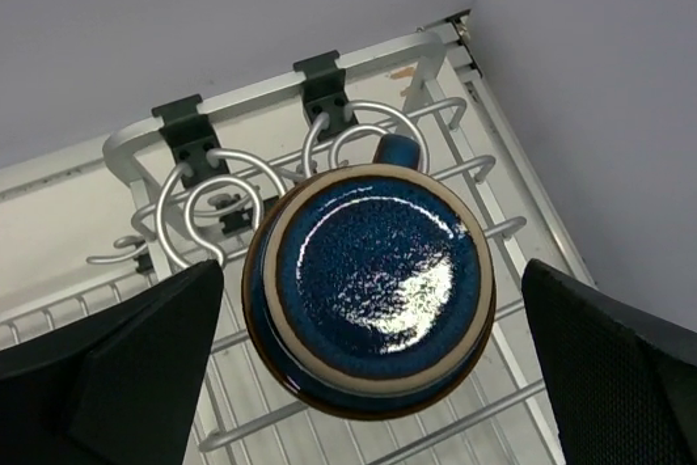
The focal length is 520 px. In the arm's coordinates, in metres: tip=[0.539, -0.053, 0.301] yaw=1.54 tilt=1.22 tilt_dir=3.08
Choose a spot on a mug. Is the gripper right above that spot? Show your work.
Mug: at (367, 287)
Going straight down, the gripper lands at: (368, 262)
Gap right in the picture ≈ -0.003 m
Gap up in the picture ≈ -0.013 m
Picture right, in the arm's axes = (cos(yaw), sin(yaw)) = (cos(1.54), sin(1.54)) = (0.031, 1.000)
Picture up, in the arm's axes = (-sin(yaw), cos(yaw)) = (-1.000, 0.031)
Move = gap right · picture right + gap up · picture up = -0.003 · (0.031, 1.000) + (-0.013) · (-1.000, 0.031) = (0.013, -0.003) m
Target = tip + move = (0.539, -0.053) + (0.013, -0.003) = (0.552, -0.056) m
Distance to move = √(0.013² + (-0.003)²) = 0.013 m
Lined up (within 0.02 m)? 0.013 < 0.02, so yes
